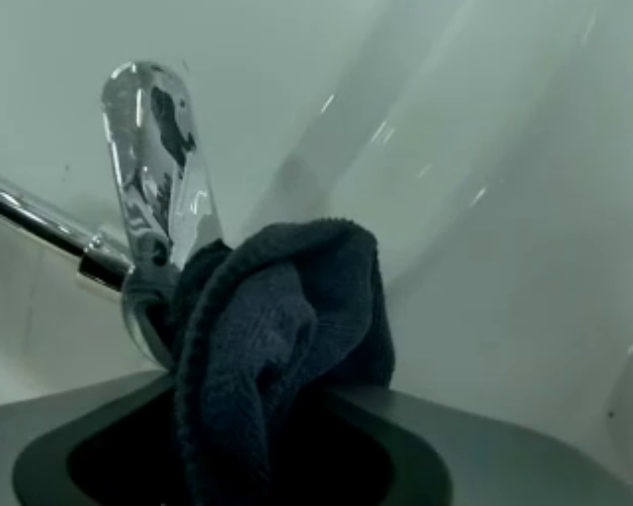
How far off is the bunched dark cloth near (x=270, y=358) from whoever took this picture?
Seen from the camera, the bunched dark cloth near (x=270, y=358) lies at a depth of 0.079 m.
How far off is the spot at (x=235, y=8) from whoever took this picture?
Seen from the camera, the spot at (x=235, y=8) lies at a depth of 0.135 m.
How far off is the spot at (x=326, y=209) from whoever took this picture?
Seen from the camera, the spot at (x=326, y=209) lies at a depth of 0.185 m.
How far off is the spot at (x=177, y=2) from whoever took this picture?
Seen from the camera, the spot at (x=177, y=2) lies at a depth of 0.126 m.
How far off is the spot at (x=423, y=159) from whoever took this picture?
Seen from the camera, the spot at (x=423, y=159) lies at a depth of 0.181 m.
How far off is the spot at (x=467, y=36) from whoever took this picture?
Seen from the camera, the spot at (x=467, y=36) lies at a depth of 0.147 m.
